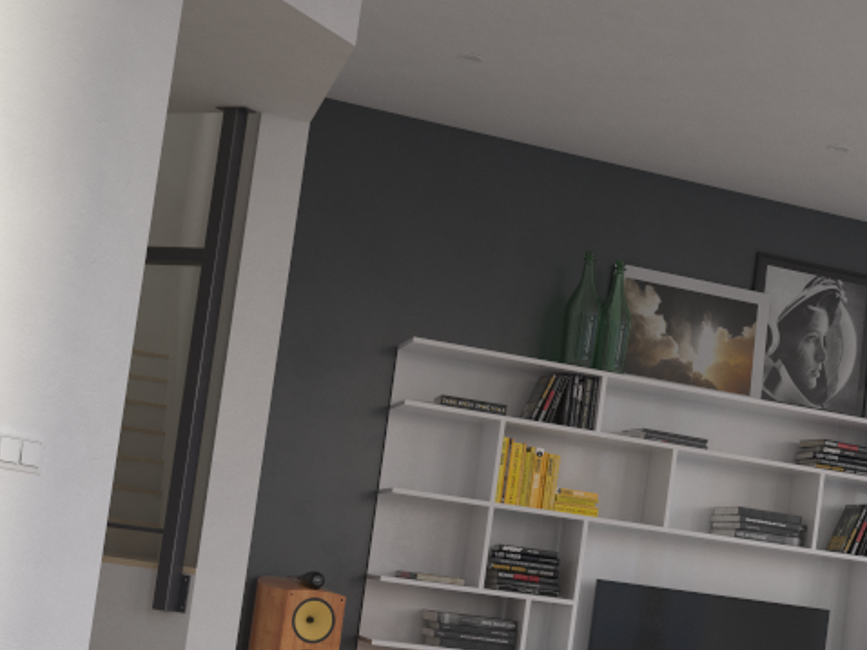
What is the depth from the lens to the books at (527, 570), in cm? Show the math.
Edges: (488, 569), (558, 570)
Physical size parallel to the image plane ≈ 29.0 cm
Size in the image = √((558 − 488)² + (570 − 569)²) = 70 px
Focal length ≈ 1610 px
Depth = focal length × physical size / size in the image = 1610 × 29.0 / 70 = 667.0 cm
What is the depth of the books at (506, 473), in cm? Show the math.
Edges: (509, 436), (501, 502)
Physical size parallel to the image plane ≈ 27.4 cm
Size in the image = √((509 − 501)² + (502 − 436)²) = 66 px
Depth = focal length × physical size / size in the image = 1610 × 27.4 / 66 = 668.4 cm
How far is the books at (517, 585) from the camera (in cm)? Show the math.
Edges: (485, 581), (559, 589)
Physical size parallel to the image plane ≈ 31.1 cm
Size in the image = √((559 − 485)² + (589 − 581)²) = 74 px
Depth = focal length × physical size / size in the image = 1610 × 31.1 / 74 = 676.6 cm
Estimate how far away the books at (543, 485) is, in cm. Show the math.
Edges: (546, 452), (541, 508)
Physical size parallel to the image plane ≈ 23.2 cm
Size in the image = √((546 − 541)² + (508 − 452)²) = 56 px
Depth = focal length × physical size / size in the image = 1610 × 23.2 / 56 = 667.0 cm
